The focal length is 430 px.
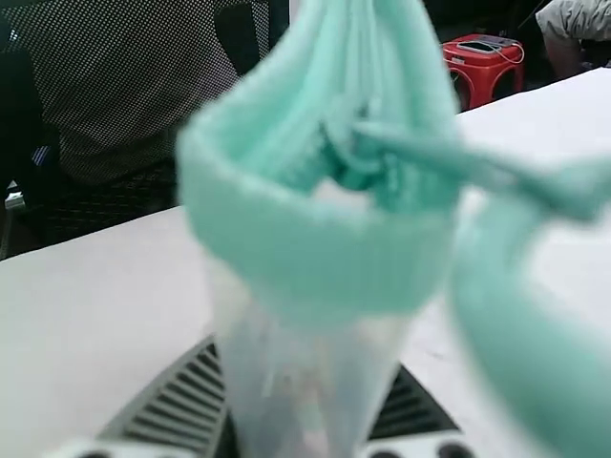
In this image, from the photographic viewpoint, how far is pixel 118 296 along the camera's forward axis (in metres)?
0.31

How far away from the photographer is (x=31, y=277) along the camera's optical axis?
335mm

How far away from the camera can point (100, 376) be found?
263 millimetres

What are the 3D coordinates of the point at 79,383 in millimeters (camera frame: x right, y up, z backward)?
(-136, -93, -260)

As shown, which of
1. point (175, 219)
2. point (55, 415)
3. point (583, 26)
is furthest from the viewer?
point (583, 26)

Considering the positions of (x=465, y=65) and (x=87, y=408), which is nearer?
(x=87, y=408)

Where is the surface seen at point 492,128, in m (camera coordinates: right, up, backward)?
(0.202, 0.110, -0.470)

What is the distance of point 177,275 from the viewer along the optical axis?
12.84 inches

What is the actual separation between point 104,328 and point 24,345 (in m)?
0.05

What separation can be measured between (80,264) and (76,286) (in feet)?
0.08

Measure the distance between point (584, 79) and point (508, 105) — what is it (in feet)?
0.42

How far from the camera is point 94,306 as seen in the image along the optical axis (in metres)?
0.31

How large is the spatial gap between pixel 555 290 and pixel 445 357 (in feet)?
0.32

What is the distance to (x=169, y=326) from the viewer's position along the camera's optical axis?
28.9 cm

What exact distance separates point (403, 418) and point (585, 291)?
23.7 centimetres

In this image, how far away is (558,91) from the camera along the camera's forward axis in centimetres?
52.7

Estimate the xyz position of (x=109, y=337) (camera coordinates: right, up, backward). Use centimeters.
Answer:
(-12.9, -7.1, -28.5)

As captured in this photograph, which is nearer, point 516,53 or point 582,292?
point 582,292

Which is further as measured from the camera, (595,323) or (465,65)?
(465,65)

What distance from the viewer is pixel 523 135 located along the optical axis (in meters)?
0.45

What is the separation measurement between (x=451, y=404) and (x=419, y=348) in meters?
0.04

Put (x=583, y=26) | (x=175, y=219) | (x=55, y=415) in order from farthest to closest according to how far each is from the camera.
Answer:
1. (x=583, y=26)
2. (x=175, y=219)
3. (x=55, y=415)

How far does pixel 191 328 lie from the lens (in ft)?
0.94
